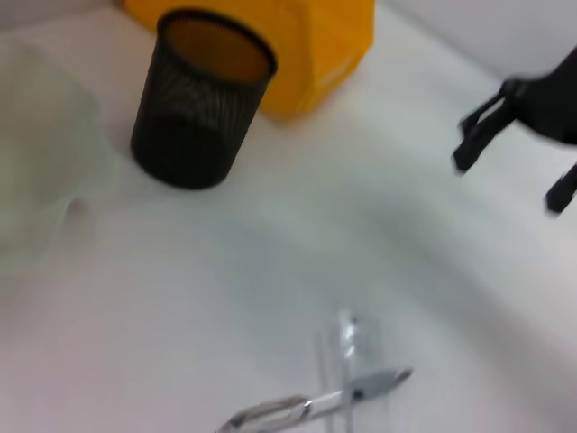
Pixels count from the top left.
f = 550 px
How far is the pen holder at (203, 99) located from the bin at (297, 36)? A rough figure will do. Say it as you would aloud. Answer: fourteen centimetres
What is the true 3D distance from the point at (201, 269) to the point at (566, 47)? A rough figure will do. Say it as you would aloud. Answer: sixty-four centimetres
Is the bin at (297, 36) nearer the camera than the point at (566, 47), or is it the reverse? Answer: the bin at (297, 36)
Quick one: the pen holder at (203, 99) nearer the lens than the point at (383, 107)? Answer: yes
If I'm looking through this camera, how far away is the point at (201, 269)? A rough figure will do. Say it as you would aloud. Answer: thirty-eight centimetres
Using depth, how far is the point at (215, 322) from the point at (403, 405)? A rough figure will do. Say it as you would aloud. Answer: fourteen centimetres
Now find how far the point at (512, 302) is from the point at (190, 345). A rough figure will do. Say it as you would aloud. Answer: thirty-one centimetres
